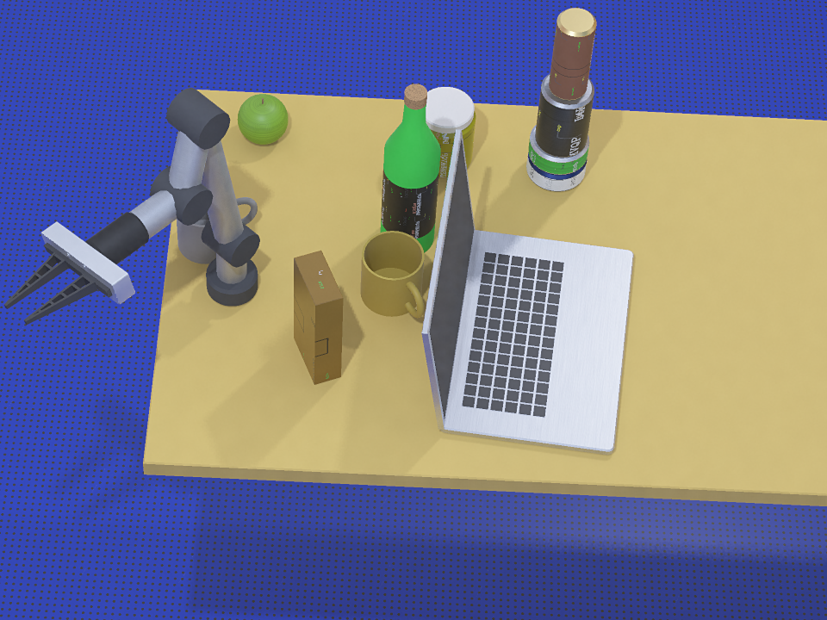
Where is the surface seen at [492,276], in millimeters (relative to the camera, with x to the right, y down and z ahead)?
(109, -46, 3238)

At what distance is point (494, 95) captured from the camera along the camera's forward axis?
14.655 ft

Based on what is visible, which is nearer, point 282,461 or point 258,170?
point 282,461

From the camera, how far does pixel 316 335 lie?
3.043 meters

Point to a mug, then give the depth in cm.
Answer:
(393, 275), 324.5 cm

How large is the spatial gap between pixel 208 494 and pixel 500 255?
0.881 metres

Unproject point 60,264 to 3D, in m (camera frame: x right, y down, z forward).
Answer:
(-0.435, -0.056, 2.885)

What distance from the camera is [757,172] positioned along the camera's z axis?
133.42 inches

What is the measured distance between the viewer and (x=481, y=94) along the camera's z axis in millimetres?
4467

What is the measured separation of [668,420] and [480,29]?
1.618 meters

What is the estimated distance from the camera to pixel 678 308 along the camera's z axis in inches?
127.35

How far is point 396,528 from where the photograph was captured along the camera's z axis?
12.732ft

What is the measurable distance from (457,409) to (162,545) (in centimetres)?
91.2

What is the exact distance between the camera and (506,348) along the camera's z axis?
3166mm

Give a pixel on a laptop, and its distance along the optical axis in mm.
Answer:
(524, 331), 3184 mm

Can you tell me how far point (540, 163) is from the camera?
3.315 meters

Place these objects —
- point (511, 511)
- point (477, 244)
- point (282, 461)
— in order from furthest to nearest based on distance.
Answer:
point (511, 511) → point (477, 244) → point (282, 461)

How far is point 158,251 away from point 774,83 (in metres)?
1.240
